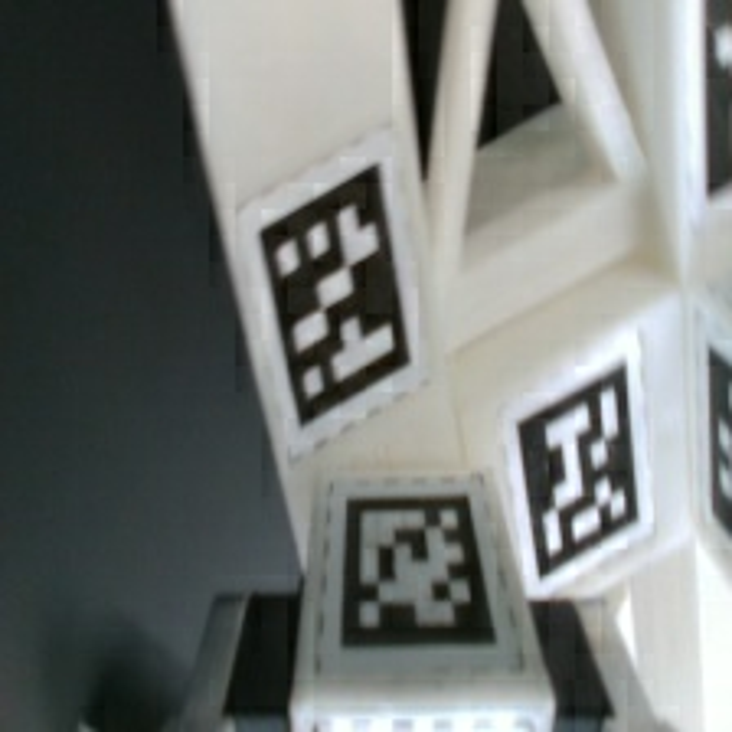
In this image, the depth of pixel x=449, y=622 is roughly 6.3 cm.
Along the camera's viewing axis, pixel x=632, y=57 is 8.6 cm out.
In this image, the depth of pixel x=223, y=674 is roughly 6.6 cm.
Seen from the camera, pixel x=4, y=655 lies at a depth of 20.1 cm.
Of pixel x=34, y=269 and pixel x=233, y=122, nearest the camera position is pixel x=233, y=122.
